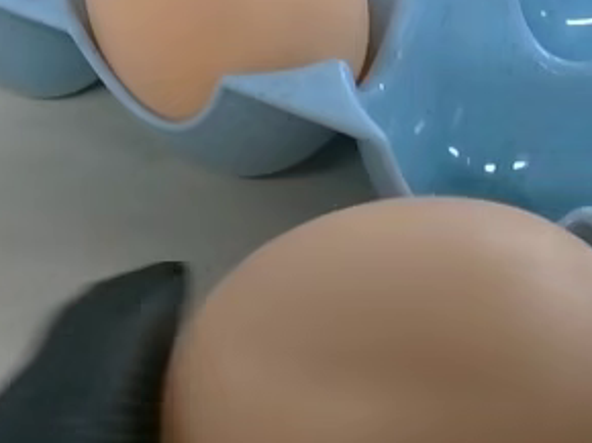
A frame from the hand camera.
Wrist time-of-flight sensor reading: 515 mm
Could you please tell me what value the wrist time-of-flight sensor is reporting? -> The wrist time-of-flight sensor is reporting 515 mm.
What depth does the camera see the egg seen at x=411, y=392 at in inches? Round it. Say it as you would aloud. -> Three inches
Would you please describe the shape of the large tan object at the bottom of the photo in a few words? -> Smooth, rounded oval
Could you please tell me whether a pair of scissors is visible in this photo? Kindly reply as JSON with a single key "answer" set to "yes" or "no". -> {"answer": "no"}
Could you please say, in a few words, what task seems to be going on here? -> Handling eggs at a carton
From this vantage point, how far off is the carton seen at x=554, y=96 in inches? Round it. Say it as you would aloud. -> Five inches
